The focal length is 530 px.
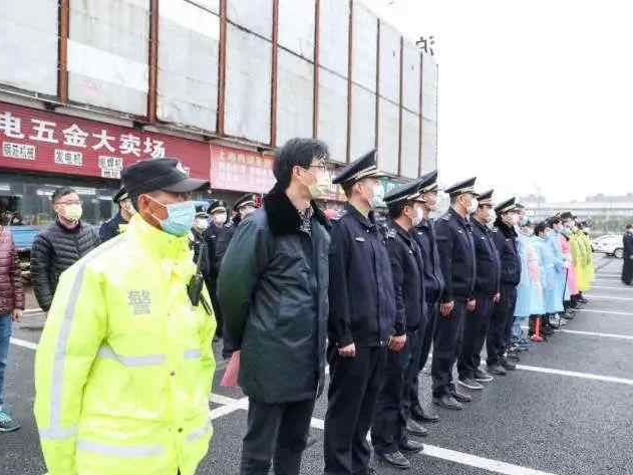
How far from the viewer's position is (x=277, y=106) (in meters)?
18.8

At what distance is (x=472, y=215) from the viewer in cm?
608

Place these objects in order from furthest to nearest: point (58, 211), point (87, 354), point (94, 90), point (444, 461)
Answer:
point (94, 90) → point (58, 211) → point (444, 461) → point (87, 354)

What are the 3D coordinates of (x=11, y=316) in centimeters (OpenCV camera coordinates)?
(-255, 66, 453)

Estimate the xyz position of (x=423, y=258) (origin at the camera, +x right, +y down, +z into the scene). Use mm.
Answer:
(923, 181, 4529)

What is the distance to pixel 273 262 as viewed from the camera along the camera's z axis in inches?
107

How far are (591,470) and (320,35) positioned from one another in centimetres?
1969

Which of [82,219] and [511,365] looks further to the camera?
[82,219]

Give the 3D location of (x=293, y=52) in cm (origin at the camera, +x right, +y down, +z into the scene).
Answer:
(-84, -675, 1945)

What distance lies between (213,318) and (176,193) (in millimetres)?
571

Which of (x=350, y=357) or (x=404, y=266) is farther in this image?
(x=404, y=266)

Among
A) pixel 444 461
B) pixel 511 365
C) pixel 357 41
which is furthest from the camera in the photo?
pixel 357 41

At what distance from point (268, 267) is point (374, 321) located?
0.93 meters

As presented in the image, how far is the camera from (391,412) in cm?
389

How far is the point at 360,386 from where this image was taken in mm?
3305

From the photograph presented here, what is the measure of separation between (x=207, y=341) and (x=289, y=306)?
51 centimetres

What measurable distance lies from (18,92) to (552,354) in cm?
1184

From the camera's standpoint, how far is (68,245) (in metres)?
4.84

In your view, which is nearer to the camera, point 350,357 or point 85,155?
point 350,357

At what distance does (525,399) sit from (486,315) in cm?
94

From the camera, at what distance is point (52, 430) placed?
179cm

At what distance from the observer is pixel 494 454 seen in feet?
13.0

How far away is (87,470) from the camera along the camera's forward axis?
6.00 feet
